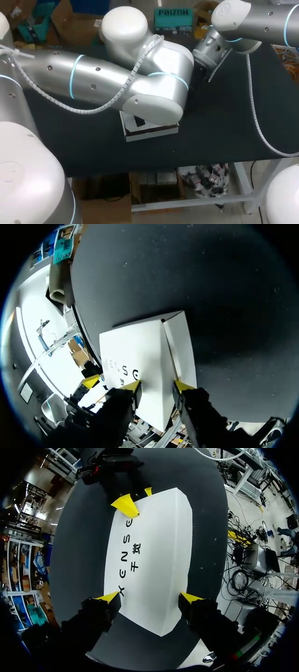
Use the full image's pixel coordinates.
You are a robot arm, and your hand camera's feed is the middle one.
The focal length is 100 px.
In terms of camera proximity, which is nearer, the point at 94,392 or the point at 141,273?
the point at 141,273

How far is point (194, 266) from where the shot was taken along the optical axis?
0.224 ft

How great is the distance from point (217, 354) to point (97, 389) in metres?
3.718

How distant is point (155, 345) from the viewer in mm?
94

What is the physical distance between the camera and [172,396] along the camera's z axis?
108 mm

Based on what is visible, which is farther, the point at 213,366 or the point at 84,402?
the point at 84,402

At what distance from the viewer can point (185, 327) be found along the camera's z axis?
0.350 ft

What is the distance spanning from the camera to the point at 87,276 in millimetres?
200

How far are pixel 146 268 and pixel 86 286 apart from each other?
286 millimetres

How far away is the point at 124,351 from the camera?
132 mm

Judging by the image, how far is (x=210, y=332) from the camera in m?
0.096

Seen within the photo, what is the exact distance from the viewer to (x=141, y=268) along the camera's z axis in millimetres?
102

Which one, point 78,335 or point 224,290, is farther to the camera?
point 78,335

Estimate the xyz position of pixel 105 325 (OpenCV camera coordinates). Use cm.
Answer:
(-14.7, -5.2, 25.7)

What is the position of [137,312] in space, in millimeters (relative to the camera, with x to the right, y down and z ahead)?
(-29, -50, 150)

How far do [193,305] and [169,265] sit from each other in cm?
5.3

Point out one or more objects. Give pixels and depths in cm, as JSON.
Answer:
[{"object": "box", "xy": [136, 355], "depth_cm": 11.5}]
